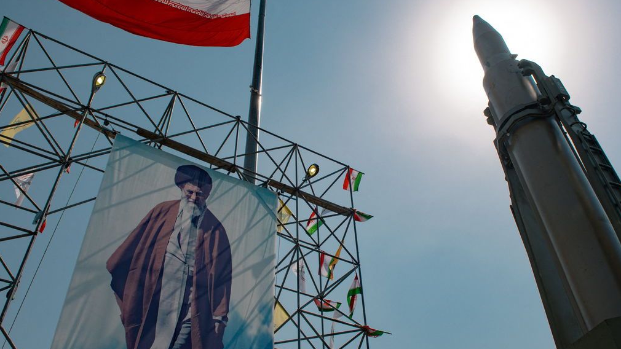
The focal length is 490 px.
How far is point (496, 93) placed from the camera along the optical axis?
693 cm

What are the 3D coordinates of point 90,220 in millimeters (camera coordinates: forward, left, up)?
(8165, 3574, -750)

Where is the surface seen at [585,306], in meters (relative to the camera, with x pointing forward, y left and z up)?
(4.94, -2.82, -1.35)

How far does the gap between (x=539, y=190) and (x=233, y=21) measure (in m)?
8.56

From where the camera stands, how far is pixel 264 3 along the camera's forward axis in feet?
49.9

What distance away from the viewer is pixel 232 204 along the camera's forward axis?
33.2 ft

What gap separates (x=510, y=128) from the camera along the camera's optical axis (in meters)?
6.40

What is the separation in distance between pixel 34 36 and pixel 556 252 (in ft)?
32.6

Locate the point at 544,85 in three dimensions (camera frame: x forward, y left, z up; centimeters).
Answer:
(636, -312, 119)

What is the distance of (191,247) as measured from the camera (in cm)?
920

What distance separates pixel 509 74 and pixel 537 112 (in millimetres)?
1057

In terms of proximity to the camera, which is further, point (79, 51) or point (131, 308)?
point (79, 51)

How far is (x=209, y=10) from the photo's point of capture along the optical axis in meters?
11.5

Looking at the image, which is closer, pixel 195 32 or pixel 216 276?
pixel 216 276

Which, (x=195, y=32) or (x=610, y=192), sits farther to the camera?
(x=195, y=32)

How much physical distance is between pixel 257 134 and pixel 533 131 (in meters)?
7.09

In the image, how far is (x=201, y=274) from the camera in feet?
29.6

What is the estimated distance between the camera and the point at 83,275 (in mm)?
7677

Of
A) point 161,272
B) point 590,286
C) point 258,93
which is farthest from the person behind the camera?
point 258,93

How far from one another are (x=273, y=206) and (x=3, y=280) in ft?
16.3

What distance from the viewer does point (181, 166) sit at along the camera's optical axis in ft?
32.4

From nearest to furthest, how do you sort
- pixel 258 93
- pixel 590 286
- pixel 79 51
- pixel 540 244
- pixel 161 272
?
pixel 590 286 < pixel 540 244 < pixel 161 272 < pixel 79 51 < pixel 258 93

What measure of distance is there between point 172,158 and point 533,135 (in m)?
6.75
